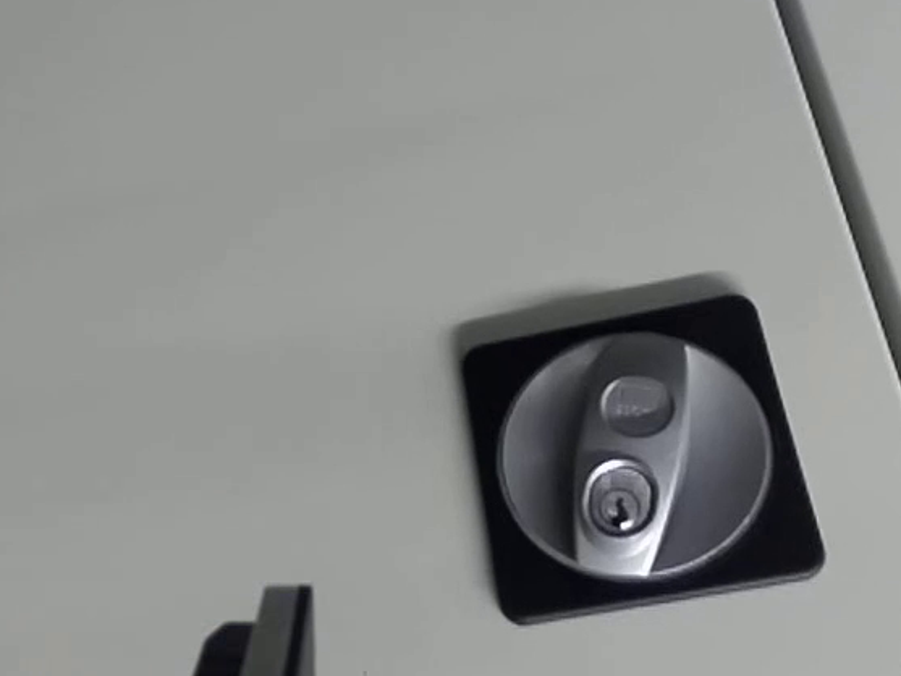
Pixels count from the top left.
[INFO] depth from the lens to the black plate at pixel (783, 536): 296 mm
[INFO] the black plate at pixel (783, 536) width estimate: 88 mm
